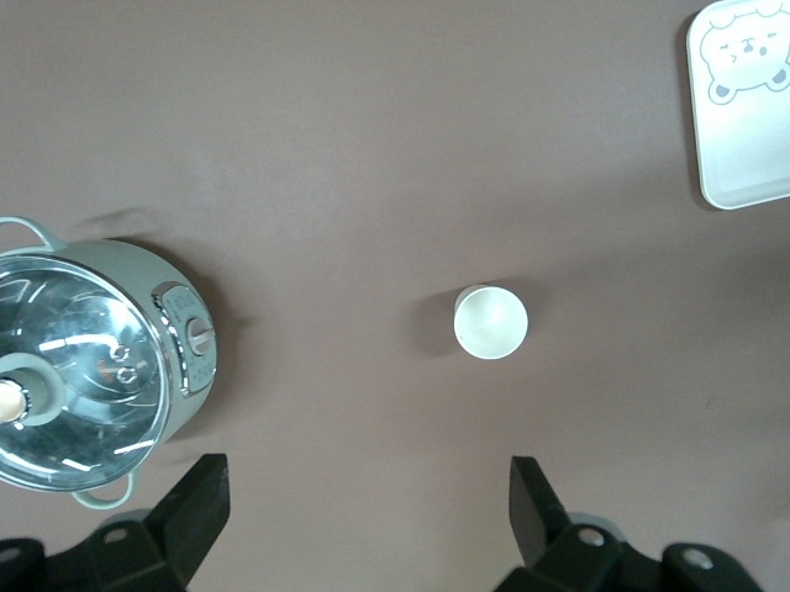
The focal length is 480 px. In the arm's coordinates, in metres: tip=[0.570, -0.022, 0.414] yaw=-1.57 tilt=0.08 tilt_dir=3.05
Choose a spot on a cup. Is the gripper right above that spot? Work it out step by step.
Cup: pixel (491, 321)
Going straight down, the gripper lands at: (392, 295)
Gap right in the image ≈ 0.108 m
Gap up in the image ≈ -0.019 m
Image right, in the arm's axes = (cos(yaw), sin(yaw)) = (cos(-1.57), sin(-1.57)) = (0.001, -1.000)
Image up, in the arm's axes = (-sin(yaw), cos(yaw)) = (1.000, 0.001)
Move = gap right · image right + gap up · image up = 0.108 · (0.001, -1.000) + (-0.019) · (1.000, 0.001) = (-0.019, -0.108) m
New position = tip + move = (0.570, -0.022) + (-0.019, -0.108) = (0.551, -0.130) m
Distance to move = √((-0.019)² + (-0.108)²) = 0.110 m
Lined up (within 0.02 m)? 0.110 ≥ 0.02, so no
